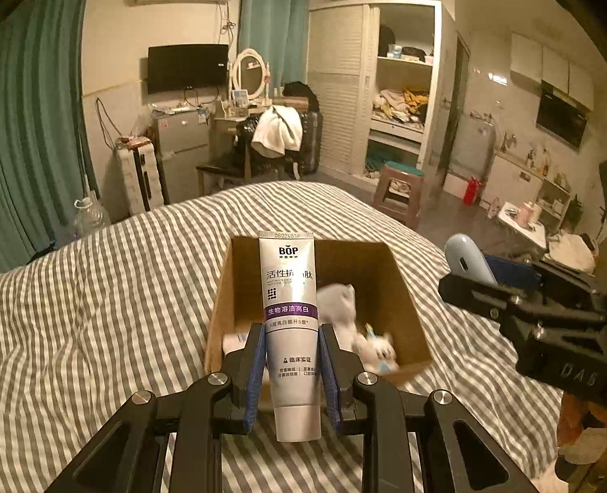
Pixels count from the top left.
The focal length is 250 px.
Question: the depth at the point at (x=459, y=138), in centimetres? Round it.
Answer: 257 centimetres.

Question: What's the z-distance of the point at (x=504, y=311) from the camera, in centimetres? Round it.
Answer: 9 centimetres.

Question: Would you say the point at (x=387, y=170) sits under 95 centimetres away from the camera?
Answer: No.

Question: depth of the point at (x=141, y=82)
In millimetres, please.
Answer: 1421 millimetres.

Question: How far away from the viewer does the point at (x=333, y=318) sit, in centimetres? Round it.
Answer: 31 centimetres.

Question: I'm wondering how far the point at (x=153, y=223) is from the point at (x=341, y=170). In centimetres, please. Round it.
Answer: 251 centimetres.

